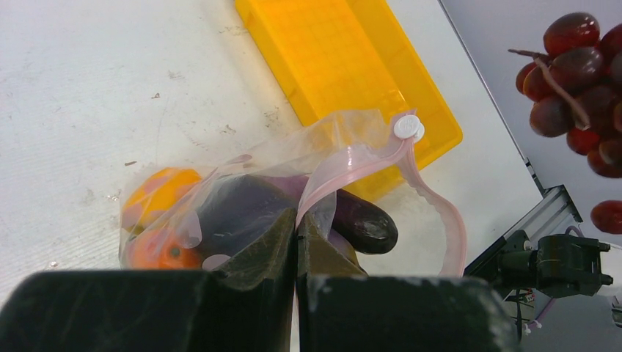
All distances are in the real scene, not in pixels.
Query: How distant is the spot at (567,152) from the spot at (317,255)?
Result: 81.8 cm
Query: How distant is the spot at (92,232) from the spot at (428,61)?
Result: 63.5 cm
Query: How distant is the spot at (477,223) from the spot at (167,141)?
Result: 53.3 cm
Query: The spot at (317,255) further away than the spot at (567,152)?
Result: no
Query: The spot at (428,61) — depth?
Result: 63.9 cm
